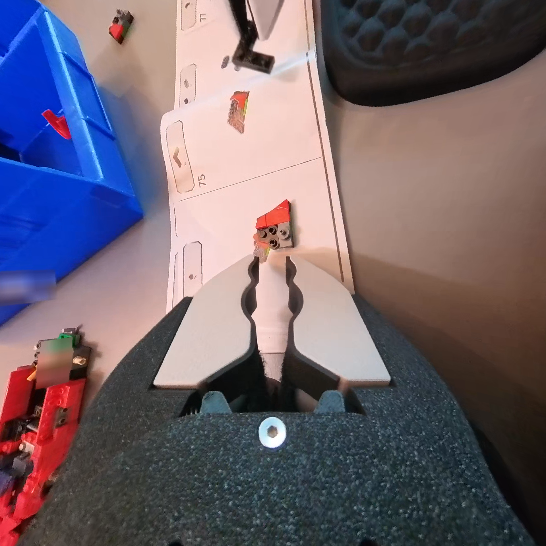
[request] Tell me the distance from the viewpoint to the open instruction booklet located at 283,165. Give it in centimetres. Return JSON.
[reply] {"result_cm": 16.2}
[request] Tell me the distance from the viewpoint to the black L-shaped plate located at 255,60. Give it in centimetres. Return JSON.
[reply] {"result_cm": 12.9}
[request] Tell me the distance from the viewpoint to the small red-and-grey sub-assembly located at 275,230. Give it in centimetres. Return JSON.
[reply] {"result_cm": 15.1}
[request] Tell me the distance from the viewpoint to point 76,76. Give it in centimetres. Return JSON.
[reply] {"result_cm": 18.7}
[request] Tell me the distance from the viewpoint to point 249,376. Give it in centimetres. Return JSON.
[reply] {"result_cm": 7.4}
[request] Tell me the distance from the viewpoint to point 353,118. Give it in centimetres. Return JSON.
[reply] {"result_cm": 15.1}
